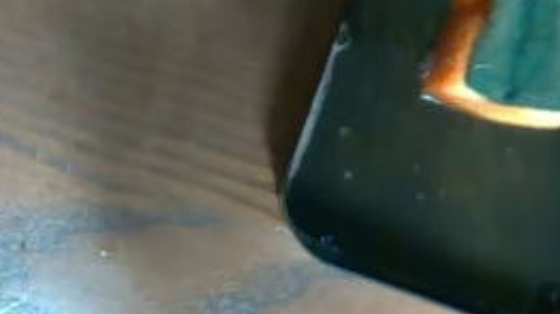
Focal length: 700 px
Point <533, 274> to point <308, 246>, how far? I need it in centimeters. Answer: 9.4 centimeters.
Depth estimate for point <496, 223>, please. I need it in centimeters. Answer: 28.5 centimeters.
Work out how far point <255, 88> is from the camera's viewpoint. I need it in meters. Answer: 0.272 meters.
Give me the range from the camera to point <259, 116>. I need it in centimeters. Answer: 27.1 centimeters.
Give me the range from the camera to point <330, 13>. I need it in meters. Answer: 0.281 meters.
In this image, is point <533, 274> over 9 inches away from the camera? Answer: Yes.
